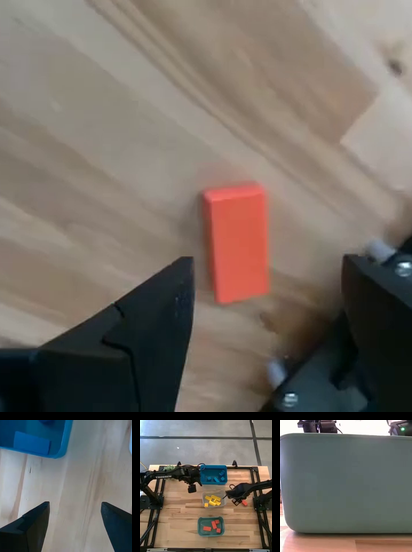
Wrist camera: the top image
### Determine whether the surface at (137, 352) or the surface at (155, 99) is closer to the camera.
The surface at (137, 352)

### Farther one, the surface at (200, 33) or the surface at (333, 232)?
The surface at (333, 232)

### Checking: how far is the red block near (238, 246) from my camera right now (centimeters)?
19.2 cm

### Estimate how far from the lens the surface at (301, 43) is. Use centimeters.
17.5 cm

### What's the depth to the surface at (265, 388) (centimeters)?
25.8 cm

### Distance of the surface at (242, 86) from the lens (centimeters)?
17.7 cm

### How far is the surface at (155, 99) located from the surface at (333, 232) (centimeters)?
12.9 cm

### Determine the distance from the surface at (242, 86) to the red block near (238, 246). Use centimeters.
8.0 cm

